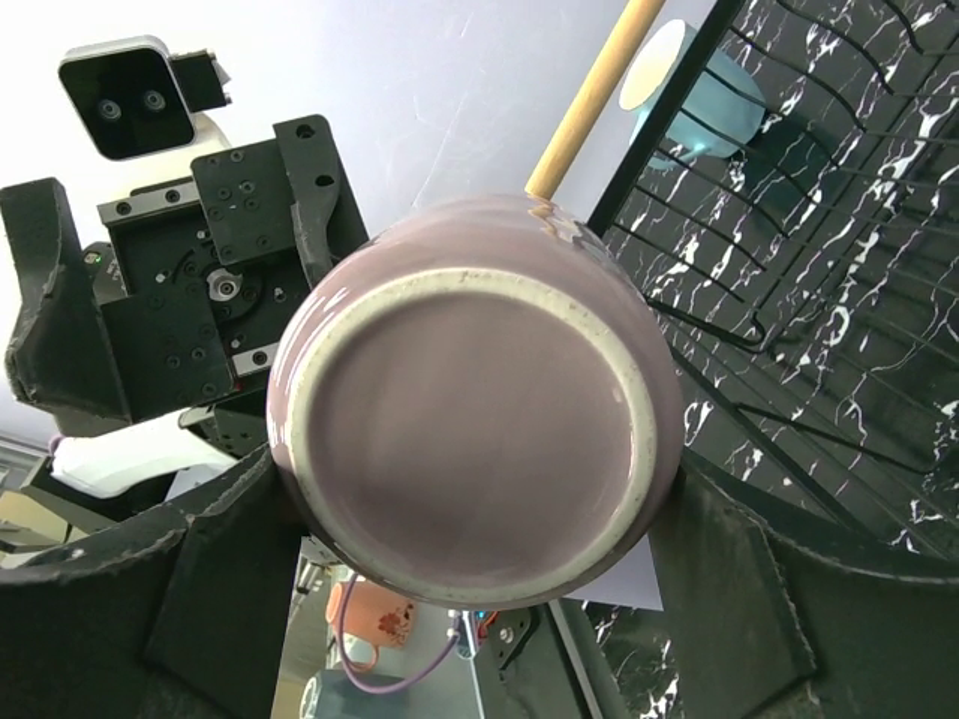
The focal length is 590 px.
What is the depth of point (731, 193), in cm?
51.3
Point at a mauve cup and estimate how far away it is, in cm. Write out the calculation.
Position in the image: (474, 403)
Opposite edges: (365, 246), (588, 580)
Span in pixels = sqrt((588 - 365)^2 + (580 - 246)^2) = 402 px
Actual span: about 7.7 cm
Distance from the camera = focal length * actual span / span in pixels = 590 * 7.7 / 402 = 11.3 cm
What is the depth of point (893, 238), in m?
0.360
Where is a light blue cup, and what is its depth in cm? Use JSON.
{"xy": [724, 111], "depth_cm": 49.8}
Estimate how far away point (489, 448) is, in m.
0.109
